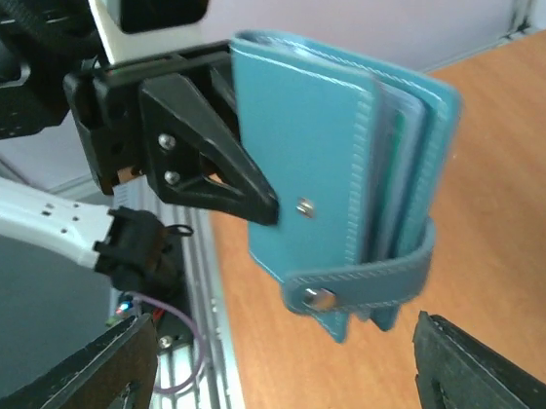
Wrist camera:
- more distant: pixel column 257, row 41 or pixel column 451, row 241: Pixel column 451, row 241
- camera range to pixel column 459, row 195: 530mm
- excess range of pixel column 65, row 283 relative to pixel column 500, row 237: 142mm
- pixel column 81, row 275 depth value: 624mm
- distance pixel column 81, row 275 to pixel column 257, row 41: 603mm
- distance camera to pixel column 308, row 51: 122mm
